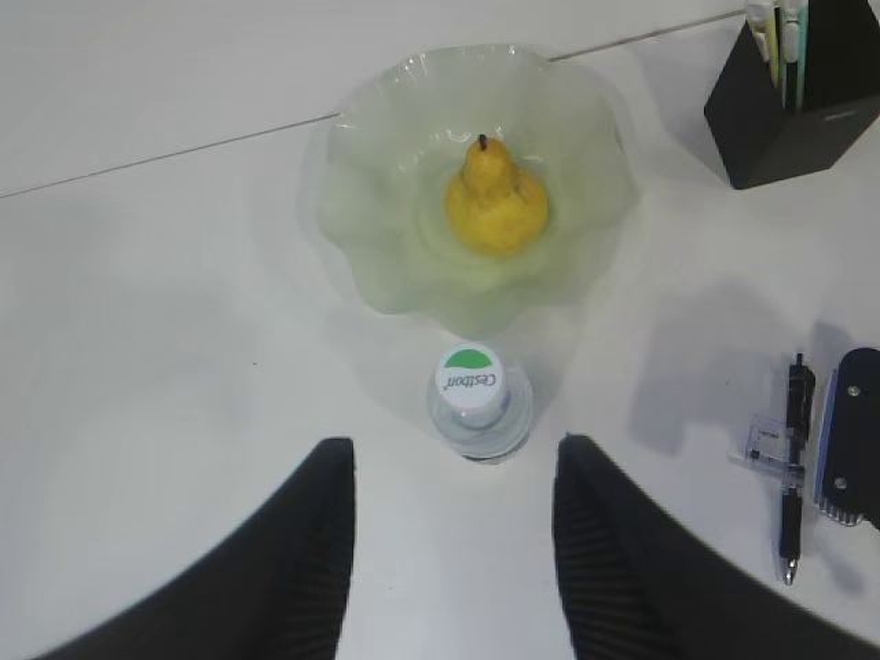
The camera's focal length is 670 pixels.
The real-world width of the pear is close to 6.6 cm.
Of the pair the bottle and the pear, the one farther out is the pear.
